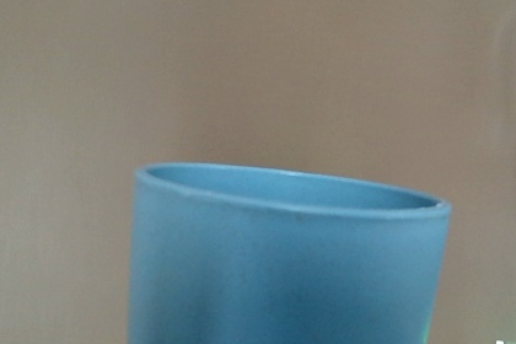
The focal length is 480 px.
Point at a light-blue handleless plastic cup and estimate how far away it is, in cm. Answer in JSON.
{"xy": [285, 285], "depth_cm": 8.6}
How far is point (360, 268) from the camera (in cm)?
9.0
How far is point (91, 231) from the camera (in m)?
0.466
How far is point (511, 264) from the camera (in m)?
0.656
